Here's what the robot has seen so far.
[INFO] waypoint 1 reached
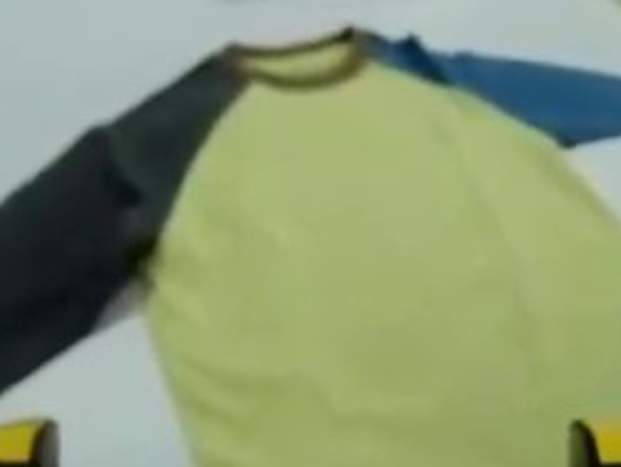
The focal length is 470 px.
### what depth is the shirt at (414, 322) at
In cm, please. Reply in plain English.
It's roughly 27 cm from the lens.

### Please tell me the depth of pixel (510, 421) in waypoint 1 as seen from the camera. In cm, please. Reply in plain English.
It's 24 cm away.

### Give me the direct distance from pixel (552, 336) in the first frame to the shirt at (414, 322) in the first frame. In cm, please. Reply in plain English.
About 10 cm, straight-line.

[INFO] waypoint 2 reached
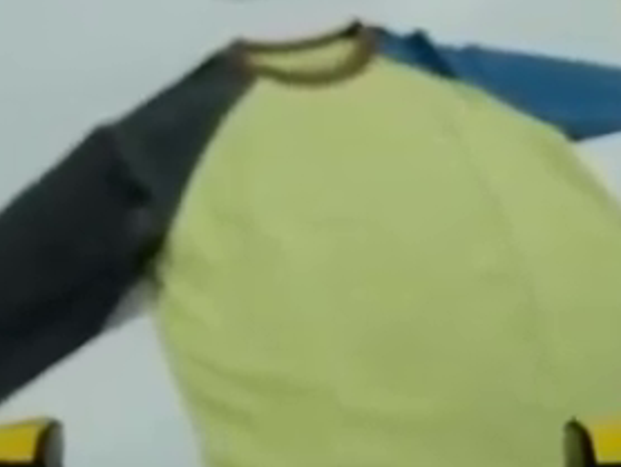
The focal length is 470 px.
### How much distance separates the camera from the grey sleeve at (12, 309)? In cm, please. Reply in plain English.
Somewhere near 24 cm.

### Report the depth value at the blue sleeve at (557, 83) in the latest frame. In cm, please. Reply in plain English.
I'd say 43 cm.

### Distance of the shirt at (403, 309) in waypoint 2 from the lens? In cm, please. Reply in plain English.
Roughly 27 cm from the viewpoint.

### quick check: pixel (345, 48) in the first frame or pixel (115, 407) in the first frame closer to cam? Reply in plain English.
Pretty sure it's pixel (115, 407) in the first frame.

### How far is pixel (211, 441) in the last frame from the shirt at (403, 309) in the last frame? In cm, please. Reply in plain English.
Around 13 cm, point to point.

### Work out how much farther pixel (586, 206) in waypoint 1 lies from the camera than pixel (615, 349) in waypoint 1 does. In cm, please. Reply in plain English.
Just about 7 cm.

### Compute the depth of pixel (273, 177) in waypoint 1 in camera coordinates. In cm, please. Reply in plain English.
Maybe 32 cm.

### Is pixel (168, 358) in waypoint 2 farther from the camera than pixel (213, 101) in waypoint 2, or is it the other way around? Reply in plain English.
Pixel (213, 101) in waypoint 2 is the farther one.

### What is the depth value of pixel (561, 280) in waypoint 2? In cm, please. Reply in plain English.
I'd estimate 29 cm.

